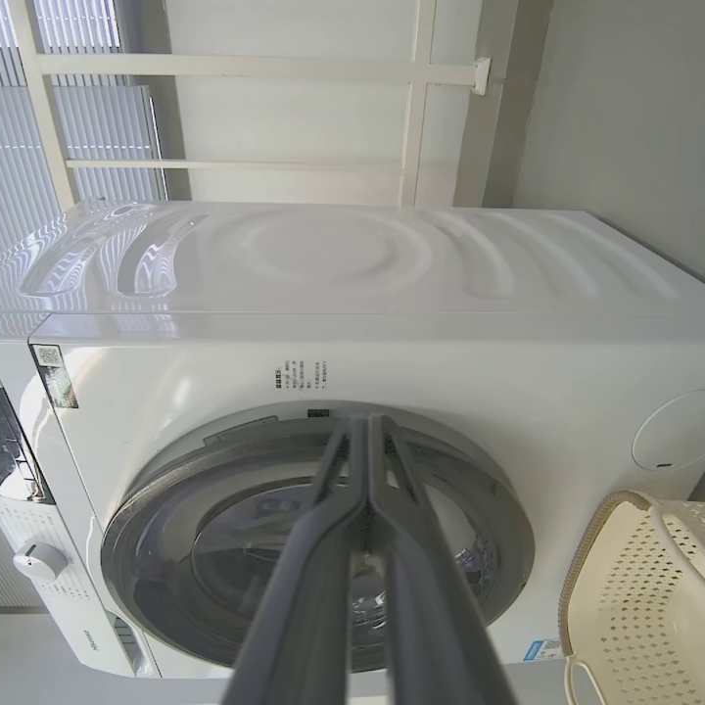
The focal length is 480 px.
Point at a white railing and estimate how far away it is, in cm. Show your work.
Location: (415, 71)
Endpoints: (32, 105), (425, 105)
Span in pixels = 425 - 32 = 393 px
Real span ≈ 78.4 cm
Depth = focal length * real span / span in pixels = 480 * 78.4 / 393 = 95.8 cm
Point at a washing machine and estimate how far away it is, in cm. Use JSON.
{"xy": [145, 360], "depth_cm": 39.4}
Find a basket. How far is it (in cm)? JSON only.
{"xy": [681, 625], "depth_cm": 57.7}
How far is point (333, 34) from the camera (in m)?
1.00
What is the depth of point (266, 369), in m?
0.41
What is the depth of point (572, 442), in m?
0.47
